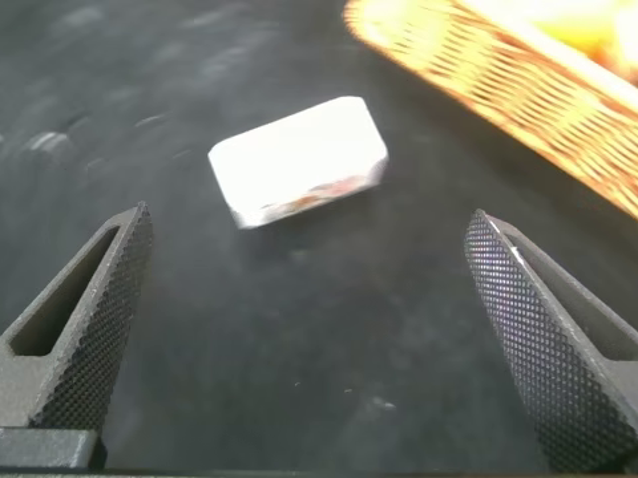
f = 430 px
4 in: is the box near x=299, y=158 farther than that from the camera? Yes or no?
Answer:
Yes.
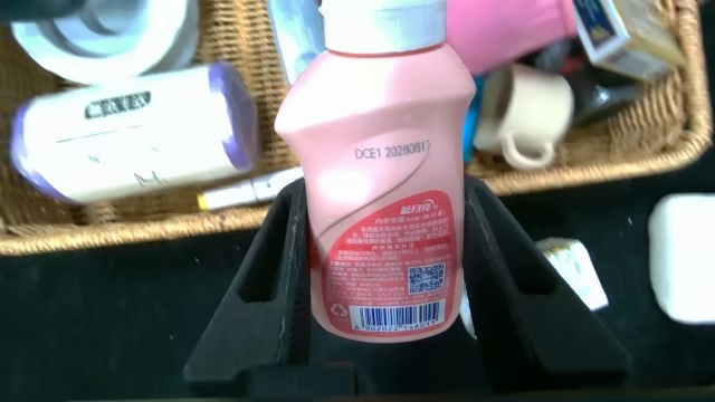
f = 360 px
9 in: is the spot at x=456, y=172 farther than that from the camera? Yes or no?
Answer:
No.
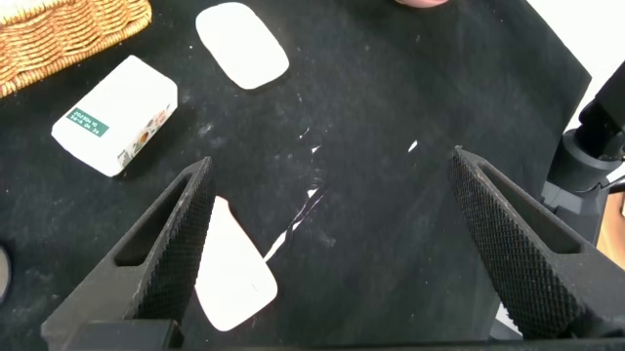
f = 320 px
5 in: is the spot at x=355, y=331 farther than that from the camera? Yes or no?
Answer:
Yes.
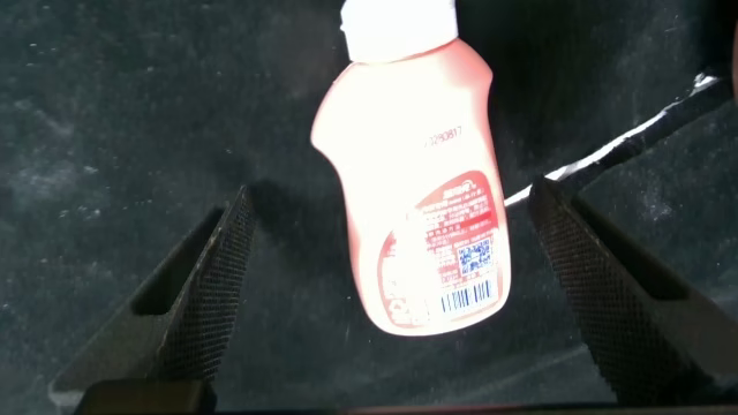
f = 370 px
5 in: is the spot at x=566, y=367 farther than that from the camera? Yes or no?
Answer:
Yes.
